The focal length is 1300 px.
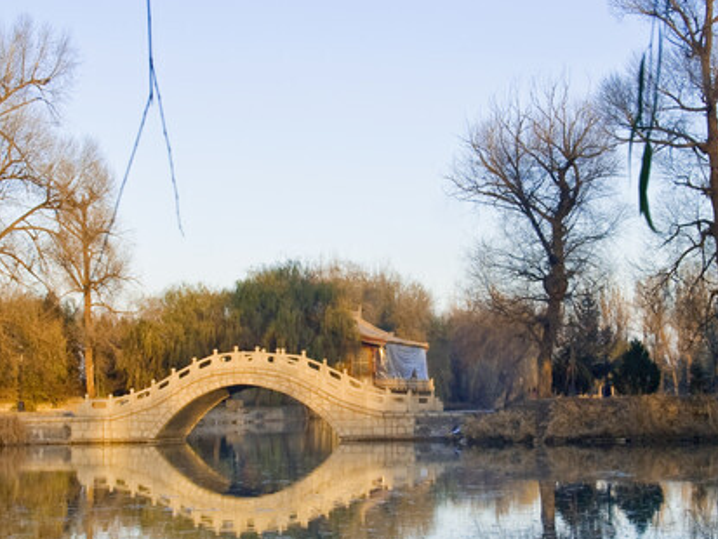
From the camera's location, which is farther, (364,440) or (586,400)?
(364,440)

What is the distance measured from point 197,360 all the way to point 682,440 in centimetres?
1328

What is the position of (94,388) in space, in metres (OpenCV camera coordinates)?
(-8.20, 3.77, 42.82)

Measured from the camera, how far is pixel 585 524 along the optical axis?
1225 centimetres

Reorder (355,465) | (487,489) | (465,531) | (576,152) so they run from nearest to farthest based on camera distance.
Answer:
(465,531) < (487,489) < (355,465) < (576,152)

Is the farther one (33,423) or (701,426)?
(33,423)

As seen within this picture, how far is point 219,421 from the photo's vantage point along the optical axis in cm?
4639

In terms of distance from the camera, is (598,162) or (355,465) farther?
(598,162)

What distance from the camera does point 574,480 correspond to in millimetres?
17865

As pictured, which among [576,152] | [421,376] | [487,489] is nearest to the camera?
[487,489]

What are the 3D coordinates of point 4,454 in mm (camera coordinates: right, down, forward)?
(-7663, 4069, 30047)

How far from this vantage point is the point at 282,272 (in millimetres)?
52404

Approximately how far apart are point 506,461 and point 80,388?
2346 centimetres

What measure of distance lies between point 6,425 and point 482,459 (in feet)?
41.6

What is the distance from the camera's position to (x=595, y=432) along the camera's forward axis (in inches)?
1054

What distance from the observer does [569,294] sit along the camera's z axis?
1205 inches

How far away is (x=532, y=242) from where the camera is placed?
3062 centimetres

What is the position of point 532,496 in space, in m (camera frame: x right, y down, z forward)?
(2.09, 2.73, 15.50)

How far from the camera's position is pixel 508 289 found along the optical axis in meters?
31.3

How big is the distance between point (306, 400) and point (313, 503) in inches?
715

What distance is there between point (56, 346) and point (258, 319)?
11.0 metres

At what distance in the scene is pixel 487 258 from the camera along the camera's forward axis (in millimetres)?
31949

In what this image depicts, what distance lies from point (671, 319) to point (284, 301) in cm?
1945
